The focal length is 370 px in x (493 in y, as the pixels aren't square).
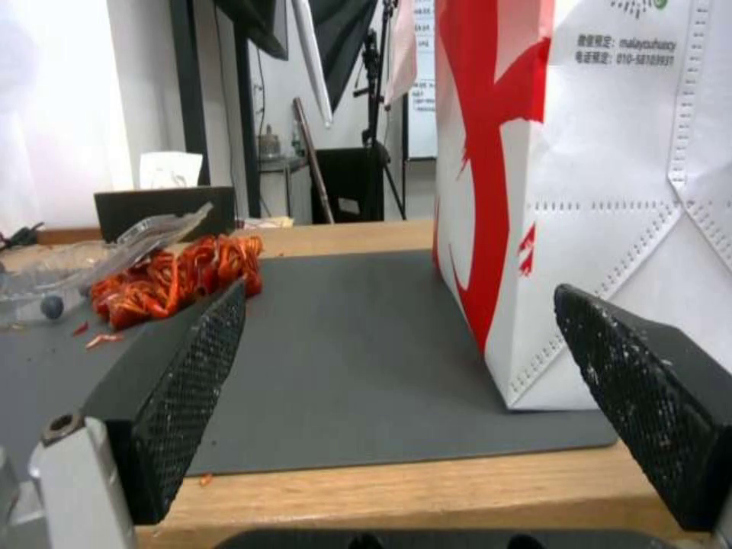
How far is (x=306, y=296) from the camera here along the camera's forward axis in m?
0.43

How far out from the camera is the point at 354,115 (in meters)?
2.66

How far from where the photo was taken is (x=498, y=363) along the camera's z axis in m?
0.24

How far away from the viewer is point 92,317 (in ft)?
1.28

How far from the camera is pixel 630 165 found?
19.5 cm

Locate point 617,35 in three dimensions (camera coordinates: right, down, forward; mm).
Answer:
(125, -91, 183)

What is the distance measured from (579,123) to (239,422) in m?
0.24

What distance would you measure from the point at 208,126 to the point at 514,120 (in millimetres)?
1060

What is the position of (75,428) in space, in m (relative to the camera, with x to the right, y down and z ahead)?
(-0.054, 0.021, 0.067)

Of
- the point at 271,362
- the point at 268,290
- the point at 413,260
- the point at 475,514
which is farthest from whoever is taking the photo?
the point at 413,260

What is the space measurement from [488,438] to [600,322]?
0.13m

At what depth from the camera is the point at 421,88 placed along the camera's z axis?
97.48 inches

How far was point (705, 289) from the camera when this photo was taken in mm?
205

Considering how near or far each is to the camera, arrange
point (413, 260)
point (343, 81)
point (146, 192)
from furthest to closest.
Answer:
1. point (343, 81)
2. point (146, 192)
3. point (413, 260)

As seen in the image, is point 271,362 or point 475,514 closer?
point 475,514

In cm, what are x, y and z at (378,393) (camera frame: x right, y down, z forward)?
(0.8, 6.1, 25.9)

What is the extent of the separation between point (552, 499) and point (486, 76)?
0.19 metres

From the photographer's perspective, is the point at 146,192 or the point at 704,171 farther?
the point at 146,192

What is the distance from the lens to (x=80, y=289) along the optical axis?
402mm

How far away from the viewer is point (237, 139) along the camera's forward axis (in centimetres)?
131.3

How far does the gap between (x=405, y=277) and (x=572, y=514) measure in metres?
0.32

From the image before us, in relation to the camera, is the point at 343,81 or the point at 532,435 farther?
the point at 343,81

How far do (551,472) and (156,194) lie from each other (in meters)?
0.73
